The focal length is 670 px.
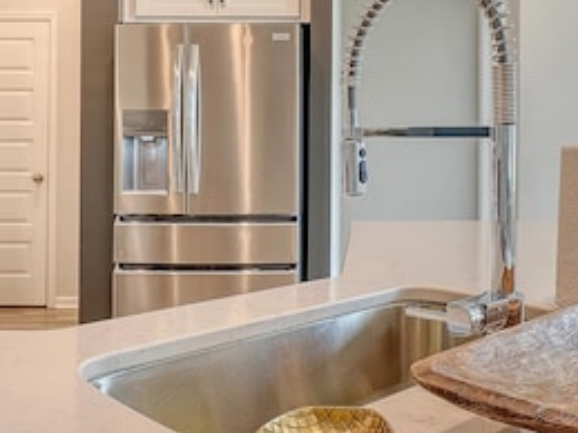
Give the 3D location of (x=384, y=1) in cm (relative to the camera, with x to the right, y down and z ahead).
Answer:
(14, -30, 90)

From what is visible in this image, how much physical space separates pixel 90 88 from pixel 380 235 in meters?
2.09

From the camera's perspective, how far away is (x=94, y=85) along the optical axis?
3.37 m

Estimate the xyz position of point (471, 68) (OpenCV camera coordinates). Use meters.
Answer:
(1.22, -0.98, 4.20)

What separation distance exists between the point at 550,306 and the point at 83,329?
71cm

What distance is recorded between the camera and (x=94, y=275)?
3.44 meters

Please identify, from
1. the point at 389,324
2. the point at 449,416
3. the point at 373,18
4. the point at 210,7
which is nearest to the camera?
the point at 449,416

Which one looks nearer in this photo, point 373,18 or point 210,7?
point 373,18

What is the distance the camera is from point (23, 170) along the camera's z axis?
15.3 ft

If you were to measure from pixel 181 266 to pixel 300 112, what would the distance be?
0.90m

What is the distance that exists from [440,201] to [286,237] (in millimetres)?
1597

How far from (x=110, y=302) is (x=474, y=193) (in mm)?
2296

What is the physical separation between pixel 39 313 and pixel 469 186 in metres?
2.91

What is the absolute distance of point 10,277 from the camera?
15.5 feet

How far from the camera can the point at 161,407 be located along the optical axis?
38.0 inches

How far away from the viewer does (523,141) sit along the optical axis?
3057 mm

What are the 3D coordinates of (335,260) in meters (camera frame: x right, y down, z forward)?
(0.27, 0.22, 3.62)

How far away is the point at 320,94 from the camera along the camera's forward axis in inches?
129

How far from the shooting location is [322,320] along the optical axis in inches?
44.2

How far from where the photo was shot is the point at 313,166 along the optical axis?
3327mm

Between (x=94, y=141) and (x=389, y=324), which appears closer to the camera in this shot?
(x=389, y=324)

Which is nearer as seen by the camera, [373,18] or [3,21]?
[373,18]

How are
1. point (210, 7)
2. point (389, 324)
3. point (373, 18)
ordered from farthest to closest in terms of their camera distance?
point (210, 7), point (389, 324), point (373, 18)
